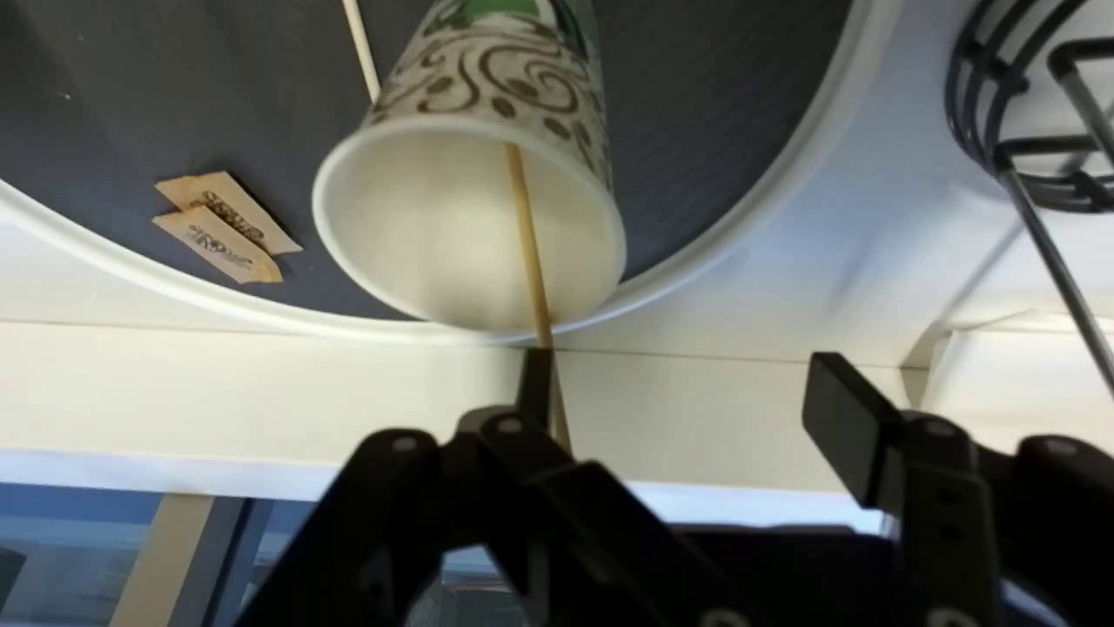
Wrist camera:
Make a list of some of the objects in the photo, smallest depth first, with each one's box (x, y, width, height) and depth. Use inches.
patterned paper cup: [313, 0, 313, 332], 7.9 in
black wire rack: [945, 0, 169, 395], 9.9 in
wooden stir stick: [341, 0, 39, 104], 10.1 in
round black tray: [0, 0, 851, 320], 11.5 in
brown sugar packet: [155, 172, 147, 83], 12.9 in
brown sugar packet: [152, 206, 130, 78], 14.0 in

